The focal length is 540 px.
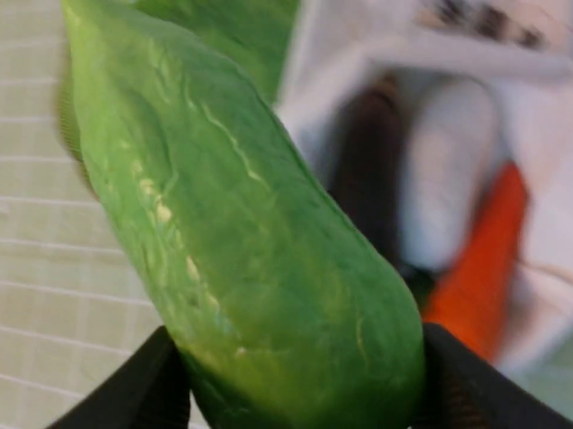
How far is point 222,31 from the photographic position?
16.45 inches

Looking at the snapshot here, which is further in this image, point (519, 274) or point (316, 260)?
point (519, 274)

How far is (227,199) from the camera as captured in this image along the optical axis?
0.093 metres

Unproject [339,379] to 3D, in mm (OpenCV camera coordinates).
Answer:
(8, 26, 86)

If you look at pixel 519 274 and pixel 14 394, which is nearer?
pixel 519 274

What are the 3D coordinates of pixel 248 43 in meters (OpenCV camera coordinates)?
(-0.029, -0.131, 0.413)

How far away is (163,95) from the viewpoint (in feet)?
0.323

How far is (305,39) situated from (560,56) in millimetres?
136

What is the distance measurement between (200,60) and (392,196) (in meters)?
0.241

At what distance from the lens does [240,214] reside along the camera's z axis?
9.2cm

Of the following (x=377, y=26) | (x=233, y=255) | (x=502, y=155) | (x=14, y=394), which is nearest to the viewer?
(x=233, y=255)

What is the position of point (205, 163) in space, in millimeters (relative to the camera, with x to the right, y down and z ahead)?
(-14, -9, 95)

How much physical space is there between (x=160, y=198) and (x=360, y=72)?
203 millimetres

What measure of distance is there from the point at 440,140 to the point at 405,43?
0.250ft

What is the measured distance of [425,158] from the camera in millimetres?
330

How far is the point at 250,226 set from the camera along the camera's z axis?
9.1 centimetres

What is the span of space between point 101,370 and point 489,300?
0.271 metres

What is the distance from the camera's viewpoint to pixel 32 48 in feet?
1.531

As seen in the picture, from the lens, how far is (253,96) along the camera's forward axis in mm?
105

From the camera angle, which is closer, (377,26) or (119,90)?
(119,90)

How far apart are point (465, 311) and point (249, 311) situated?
0.250 meters

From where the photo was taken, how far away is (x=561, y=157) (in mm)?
296

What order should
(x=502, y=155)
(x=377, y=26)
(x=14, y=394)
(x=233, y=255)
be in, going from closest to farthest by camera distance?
1. (x=233, y=255)
2. (x=377, y=26)
3. (x=502, y=155)
4. (x=14, y=394)
